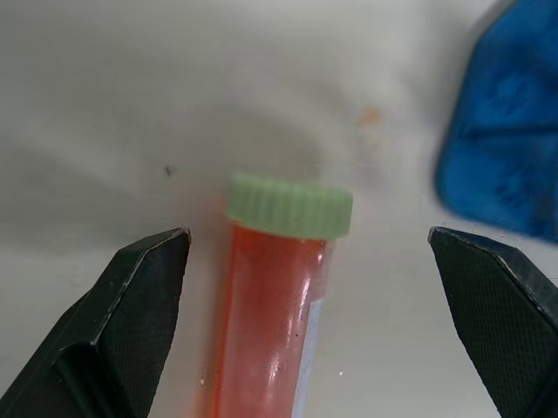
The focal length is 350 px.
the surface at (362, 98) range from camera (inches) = 4.7
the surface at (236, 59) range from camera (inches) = 4.1
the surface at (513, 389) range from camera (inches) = 2.6
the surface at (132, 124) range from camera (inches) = 3.9
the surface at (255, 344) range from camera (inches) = 4.3
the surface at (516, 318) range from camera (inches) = 2.6
